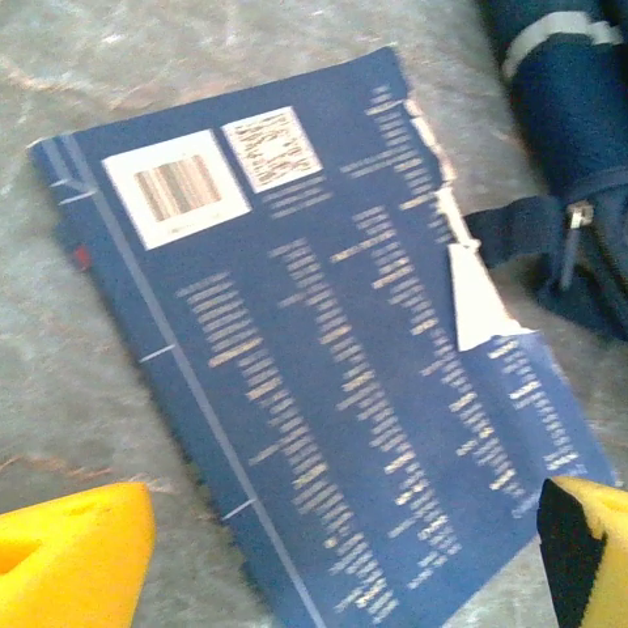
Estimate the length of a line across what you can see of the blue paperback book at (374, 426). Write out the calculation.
True size ≈ 18.3 cm
Edges: (204, 101), (467, 602)
Apparent size = √((467 − 204)² + (602 − 101)²) = 566 px
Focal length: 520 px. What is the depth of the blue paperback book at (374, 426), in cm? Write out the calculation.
Distance = focal length × true size ÷ apparent size = 520 × 18.3 ÷ 566 = 16.8 cm
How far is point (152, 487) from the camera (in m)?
0.143
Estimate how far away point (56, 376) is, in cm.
13.8
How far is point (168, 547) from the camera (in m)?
0.141
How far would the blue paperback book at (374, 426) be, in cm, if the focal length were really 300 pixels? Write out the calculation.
Distance = focal length × true size ÷ apparent size = 300 × 18.3 ÷ 566 = 9.7 cm
